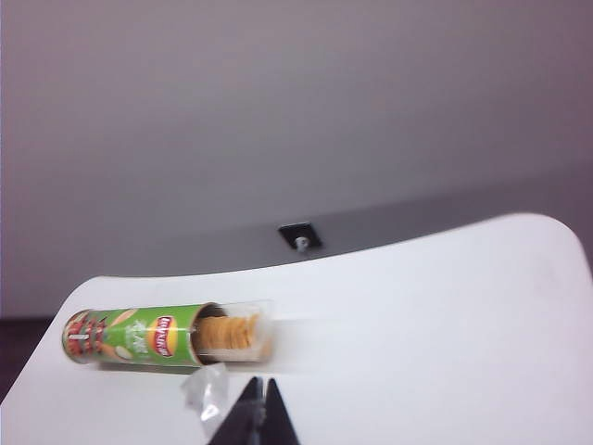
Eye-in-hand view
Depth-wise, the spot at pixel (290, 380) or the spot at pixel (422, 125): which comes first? spot at pixel (290, 380)
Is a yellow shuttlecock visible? No.
